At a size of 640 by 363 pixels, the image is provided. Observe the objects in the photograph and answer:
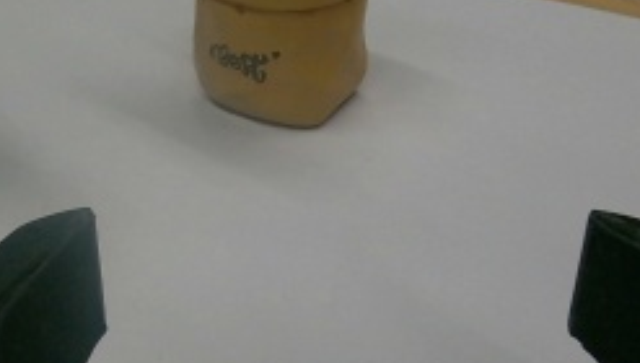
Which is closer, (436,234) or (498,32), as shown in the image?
(436,234)

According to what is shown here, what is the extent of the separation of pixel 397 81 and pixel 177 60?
127 millimetres

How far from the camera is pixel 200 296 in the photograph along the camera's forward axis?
190 millimetres

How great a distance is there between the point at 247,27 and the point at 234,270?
0.349ft

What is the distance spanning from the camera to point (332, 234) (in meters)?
0.214

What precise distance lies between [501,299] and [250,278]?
86 millimetres

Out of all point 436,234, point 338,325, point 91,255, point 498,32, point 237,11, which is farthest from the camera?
point 498,32

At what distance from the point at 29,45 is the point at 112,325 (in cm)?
24.0

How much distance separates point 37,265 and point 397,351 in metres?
0.125

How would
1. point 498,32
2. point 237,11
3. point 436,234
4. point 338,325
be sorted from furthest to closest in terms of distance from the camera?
point 498,32, point 237,11, point 436,234, point 338,325

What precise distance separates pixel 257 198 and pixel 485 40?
0.625 feet

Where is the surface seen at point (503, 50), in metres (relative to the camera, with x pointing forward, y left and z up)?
(0.334, -0.105, 0.074)

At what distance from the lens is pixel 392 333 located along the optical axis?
17.9 centimetres

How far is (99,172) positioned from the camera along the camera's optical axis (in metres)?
0.244

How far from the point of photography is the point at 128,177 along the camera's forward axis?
9.49 inches

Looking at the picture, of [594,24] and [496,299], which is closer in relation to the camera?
[496,299]

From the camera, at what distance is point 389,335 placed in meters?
0.178

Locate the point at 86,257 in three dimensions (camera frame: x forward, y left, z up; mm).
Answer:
(84, 36, -12)

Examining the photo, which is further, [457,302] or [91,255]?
[457,302]

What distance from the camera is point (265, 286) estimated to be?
0.634ft

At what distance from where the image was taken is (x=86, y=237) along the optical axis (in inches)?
3.33

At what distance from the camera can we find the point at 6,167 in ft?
0.813

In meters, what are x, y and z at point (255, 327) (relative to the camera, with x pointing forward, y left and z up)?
(0.180, 0.021, -0.048)
